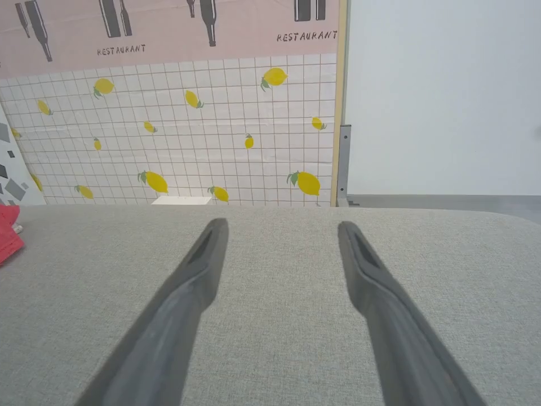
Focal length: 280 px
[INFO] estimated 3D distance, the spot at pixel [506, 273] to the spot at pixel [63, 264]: 0.564 m
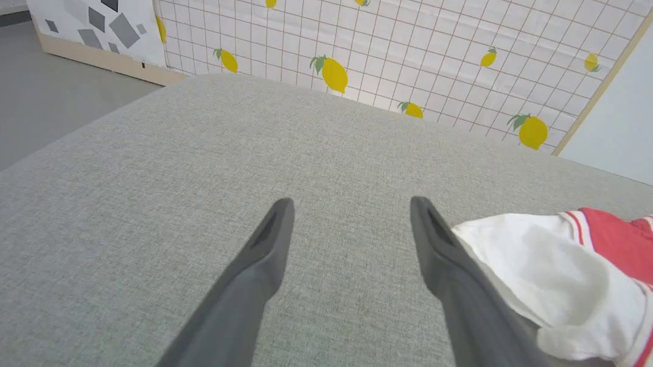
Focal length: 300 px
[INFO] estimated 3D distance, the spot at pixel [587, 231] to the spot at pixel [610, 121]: 0.988 m
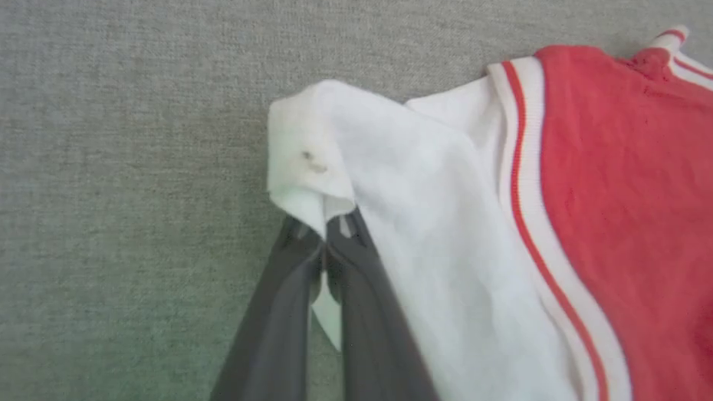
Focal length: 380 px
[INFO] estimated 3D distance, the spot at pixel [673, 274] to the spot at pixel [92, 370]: 0.194 m
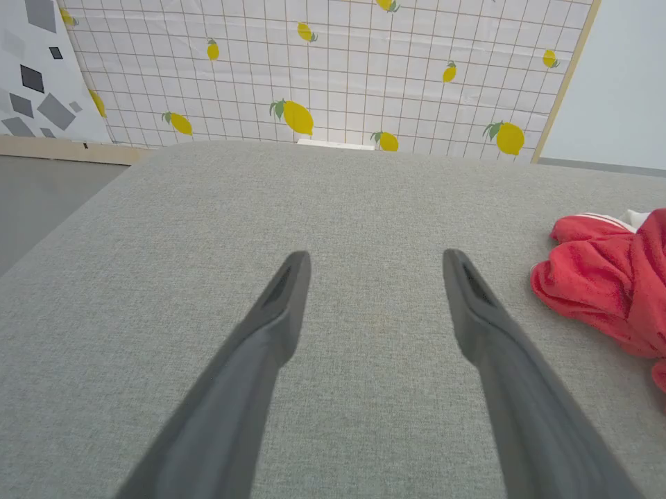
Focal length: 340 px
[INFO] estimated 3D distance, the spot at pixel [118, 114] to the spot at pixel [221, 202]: 0.869 m
